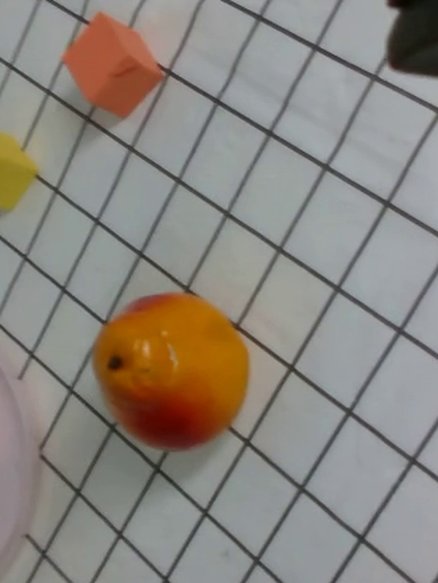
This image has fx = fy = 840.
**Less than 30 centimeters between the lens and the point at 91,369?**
No

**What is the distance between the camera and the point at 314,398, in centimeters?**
43.5 centimeters

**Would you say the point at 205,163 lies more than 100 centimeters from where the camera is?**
No

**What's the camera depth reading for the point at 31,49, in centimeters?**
56.7 centimeters

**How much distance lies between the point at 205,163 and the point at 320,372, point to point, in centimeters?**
13.9 centimeters

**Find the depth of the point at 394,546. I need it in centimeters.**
40.8 centimeters

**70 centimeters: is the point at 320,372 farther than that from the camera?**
No

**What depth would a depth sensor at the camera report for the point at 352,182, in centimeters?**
43.6 centimeters

